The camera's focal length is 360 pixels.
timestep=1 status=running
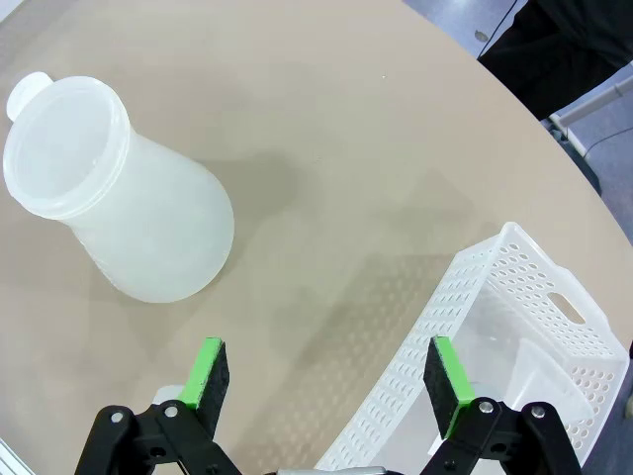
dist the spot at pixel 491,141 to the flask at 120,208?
approximately 32.6 centimetres
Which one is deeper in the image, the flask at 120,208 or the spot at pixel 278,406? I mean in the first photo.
the spot at pixel 278,406
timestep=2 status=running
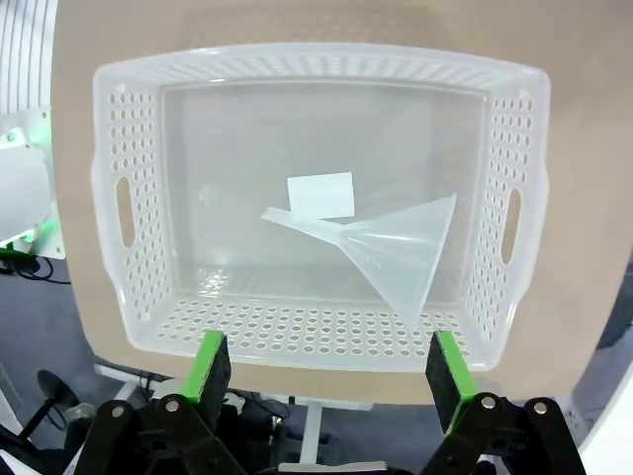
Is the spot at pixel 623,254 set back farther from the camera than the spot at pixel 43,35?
no
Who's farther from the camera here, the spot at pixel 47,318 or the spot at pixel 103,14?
the spot at pixel 47,318
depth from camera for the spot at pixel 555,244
approximately 27.9 centimetres
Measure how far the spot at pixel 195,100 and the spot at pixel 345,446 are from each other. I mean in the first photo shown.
approximately 29.0 centimetres
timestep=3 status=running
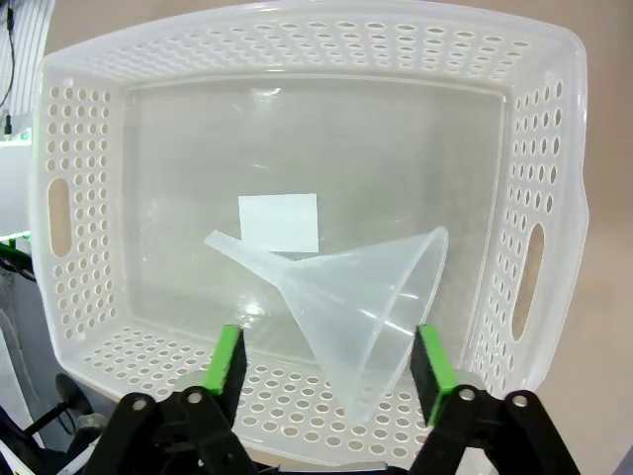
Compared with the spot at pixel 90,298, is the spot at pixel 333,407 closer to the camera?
yes
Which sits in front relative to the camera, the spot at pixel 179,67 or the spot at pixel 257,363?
the spot at pixel 179,67
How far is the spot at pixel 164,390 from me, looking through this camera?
approximately 19.7 centimetres
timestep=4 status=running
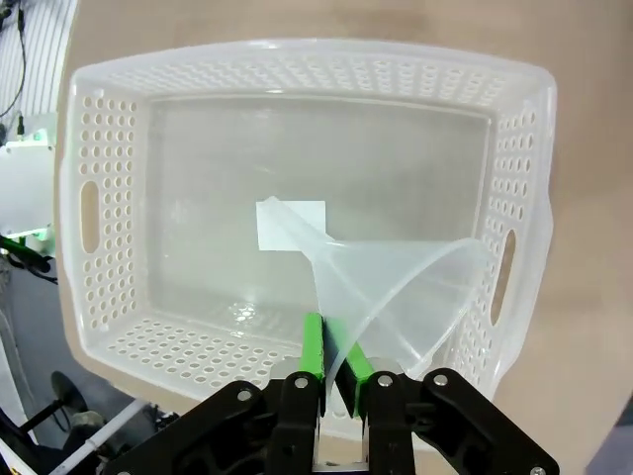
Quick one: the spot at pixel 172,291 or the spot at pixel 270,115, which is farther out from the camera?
the spot at pixel 172,291
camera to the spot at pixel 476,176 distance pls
approximately 21.5 centimetres
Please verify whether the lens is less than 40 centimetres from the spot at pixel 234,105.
yes
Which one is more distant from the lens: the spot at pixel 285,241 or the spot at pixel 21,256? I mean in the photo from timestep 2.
the spot at pixel 21,256
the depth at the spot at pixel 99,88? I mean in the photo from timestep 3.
approximately 20.6 centimetres
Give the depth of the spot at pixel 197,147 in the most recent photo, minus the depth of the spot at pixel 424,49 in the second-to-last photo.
11.4 centimetres
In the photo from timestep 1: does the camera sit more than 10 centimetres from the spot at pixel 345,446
yes
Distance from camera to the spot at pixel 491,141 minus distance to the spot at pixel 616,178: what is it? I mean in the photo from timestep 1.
approximately -92.0 centimetres
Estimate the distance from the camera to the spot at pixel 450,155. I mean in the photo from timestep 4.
approximately 21.7 centimetres
